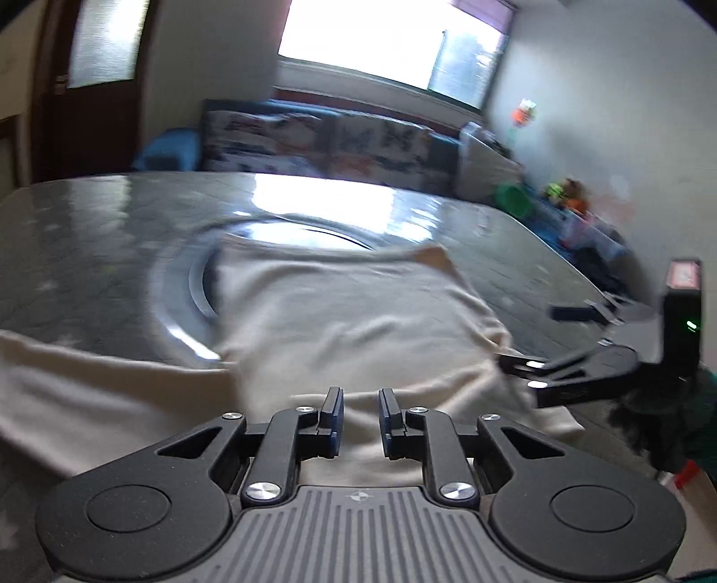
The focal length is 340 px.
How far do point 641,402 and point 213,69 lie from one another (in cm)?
211.6

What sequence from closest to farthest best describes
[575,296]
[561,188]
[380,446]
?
[380,446] < [575,296] < [561,188]

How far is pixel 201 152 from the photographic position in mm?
1385

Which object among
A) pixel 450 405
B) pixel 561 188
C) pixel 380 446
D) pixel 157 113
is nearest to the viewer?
pixel 380 446

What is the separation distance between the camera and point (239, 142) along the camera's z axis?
4.754ft

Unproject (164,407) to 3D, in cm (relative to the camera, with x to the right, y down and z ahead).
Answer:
(-12.4, 5.7, 17.8)

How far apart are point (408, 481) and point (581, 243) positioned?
85.89 inches

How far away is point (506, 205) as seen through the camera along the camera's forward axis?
2.030m

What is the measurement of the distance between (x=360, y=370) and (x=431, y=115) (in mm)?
2970

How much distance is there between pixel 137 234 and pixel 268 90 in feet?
5.755

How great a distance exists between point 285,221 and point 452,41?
3.101m

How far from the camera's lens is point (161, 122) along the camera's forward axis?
55.19 inches

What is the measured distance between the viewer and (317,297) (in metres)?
0.320

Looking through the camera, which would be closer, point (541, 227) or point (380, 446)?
point (380, 446)

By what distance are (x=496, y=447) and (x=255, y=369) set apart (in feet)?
0.584

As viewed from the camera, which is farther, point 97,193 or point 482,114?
point 482,114

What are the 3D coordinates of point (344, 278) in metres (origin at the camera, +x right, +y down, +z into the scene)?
(-0.018, -0.040, 0.357)

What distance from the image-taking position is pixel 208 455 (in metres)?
0.074

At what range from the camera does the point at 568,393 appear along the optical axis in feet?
0.649

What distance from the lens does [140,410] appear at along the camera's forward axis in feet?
0.561

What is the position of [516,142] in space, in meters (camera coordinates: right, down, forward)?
(1.378, -1.542, 2.455)

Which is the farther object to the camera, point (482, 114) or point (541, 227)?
point (482, 114)

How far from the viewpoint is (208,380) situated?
19.3 centimetres
